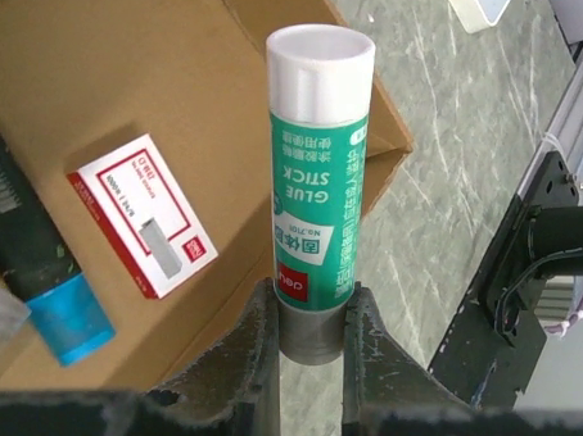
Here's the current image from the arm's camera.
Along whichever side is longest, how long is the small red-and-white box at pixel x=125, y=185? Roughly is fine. 7 cm
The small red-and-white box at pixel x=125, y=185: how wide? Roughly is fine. 4 cm
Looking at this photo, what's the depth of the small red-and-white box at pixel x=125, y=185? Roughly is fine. 25 cm
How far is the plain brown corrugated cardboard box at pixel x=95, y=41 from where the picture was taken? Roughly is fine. 26 cm
